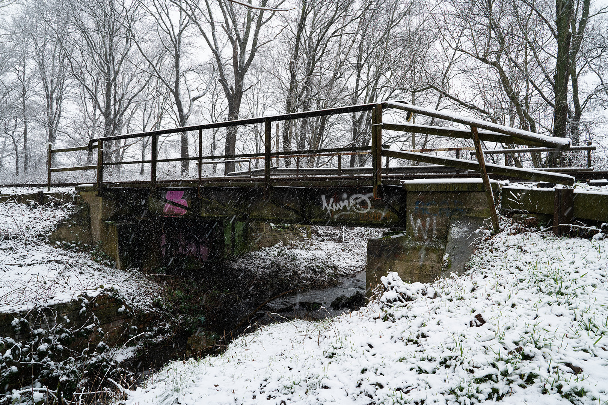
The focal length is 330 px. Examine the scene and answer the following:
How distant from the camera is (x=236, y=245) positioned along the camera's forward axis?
1377 cm

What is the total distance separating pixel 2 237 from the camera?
839 centimetres

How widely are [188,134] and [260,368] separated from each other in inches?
1045

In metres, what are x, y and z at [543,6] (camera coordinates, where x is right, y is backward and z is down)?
(8.83, -12.32, -7.25)

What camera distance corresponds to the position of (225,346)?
6.24m

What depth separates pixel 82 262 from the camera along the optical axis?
9.02 meters

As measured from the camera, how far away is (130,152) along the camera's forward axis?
30.7 metres

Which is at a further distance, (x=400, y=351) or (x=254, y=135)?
(x=254, y=135)

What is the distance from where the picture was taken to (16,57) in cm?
2312

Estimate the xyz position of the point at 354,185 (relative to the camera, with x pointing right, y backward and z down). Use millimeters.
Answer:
(944, -6258, -320)

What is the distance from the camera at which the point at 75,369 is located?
19.5ft

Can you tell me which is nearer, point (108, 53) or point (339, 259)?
point (339, 259)

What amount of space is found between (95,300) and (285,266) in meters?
7.36

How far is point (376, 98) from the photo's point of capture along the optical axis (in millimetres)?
18844

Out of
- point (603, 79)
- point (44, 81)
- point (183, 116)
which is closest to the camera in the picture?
point (603, 79)

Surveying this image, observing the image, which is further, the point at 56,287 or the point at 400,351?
the point at 56,287

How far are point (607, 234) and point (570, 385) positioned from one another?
2816mm

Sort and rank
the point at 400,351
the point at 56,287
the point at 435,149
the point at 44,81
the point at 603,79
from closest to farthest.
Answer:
1. the point at 400,351
2. the point at 56,287
3. the point at 435,149
4. the point at 603,79
5. the point at 44,81

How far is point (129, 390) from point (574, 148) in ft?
32.9

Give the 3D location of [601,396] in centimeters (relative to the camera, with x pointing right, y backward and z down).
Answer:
(184, -207, 120)

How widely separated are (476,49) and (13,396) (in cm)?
1585

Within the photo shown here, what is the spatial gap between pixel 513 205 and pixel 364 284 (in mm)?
7673

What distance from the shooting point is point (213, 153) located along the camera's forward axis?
29188 millimetres
